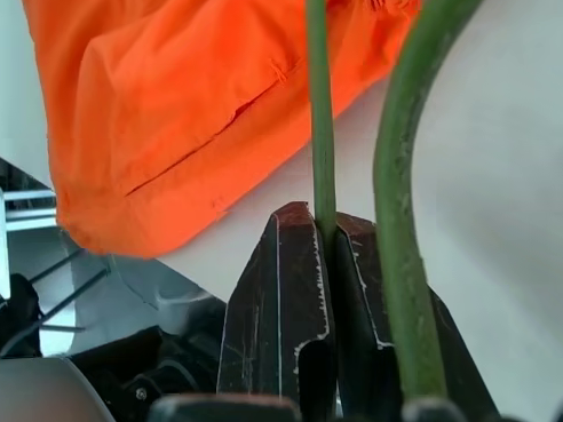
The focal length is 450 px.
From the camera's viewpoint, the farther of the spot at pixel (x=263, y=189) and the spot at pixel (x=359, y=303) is the spot at pixel (x=263, y=189).
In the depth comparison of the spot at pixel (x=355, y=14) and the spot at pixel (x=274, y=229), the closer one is the spot at pixel (x=274, y=229).
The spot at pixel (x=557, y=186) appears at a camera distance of 10.7 centimeters.
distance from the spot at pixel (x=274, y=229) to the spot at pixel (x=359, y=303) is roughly 2.1 centimeters
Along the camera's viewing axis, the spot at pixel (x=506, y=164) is 11.4 centimeters out.
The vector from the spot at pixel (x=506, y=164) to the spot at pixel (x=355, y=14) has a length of 6.2 centimeters.
